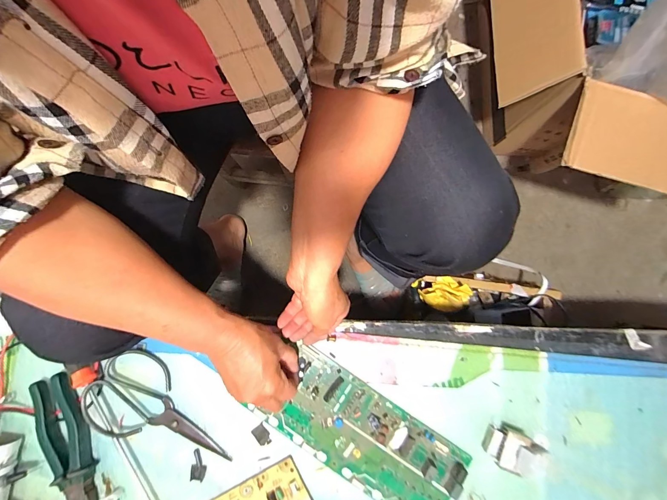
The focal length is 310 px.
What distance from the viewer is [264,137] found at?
0.777 ft

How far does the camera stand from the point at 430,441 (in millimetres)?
397

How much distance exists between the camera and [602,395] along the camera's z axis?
0.418 meters

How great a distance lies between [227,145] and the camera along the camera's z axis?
448 mm

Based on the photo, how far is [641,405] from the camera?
414mm

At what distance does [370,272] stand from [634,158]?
1.528 ft

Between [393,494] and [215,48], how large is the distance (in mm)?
502

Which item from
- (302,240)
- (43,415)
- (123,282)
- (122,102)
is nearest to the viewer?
(122,102)

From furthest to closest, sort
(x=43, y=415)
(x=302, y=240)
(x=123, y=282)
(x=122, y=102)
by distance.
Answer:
(x=43, y=415) > (x=302, y=240) > (x=123, y=282) > (x=122, y=102)

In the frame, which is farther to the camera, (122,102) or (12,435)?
(12,435)

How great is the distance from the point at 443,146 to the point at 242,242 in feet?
1.667

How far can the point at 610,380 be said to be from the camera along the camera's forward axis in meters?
0.419

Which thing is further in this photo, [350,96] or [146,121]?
[350,96]

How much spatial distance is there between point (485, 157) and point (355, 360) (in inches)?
11.52

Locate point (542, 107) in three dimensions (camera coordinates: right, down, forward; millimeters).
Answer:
(379, -259, 553)

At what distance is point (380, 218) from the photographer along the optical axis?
334 millimetres

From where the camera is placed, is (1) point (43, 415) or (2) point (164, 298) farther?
(1) point (43, 415)

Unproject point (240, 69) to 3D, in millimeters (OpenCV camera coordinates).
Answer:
(-57, -112, 190)

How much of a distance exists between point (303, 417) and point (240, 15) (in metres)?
0.418

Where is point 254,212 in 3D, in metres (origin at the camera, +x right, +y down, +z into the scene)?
(-0.190, -0.091, 0.738)

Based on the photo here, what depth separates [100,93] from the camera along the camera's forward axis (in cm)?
18.1

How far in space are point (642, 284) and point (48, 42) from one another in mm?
1088

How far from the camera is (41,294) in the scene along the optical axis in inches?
9.08
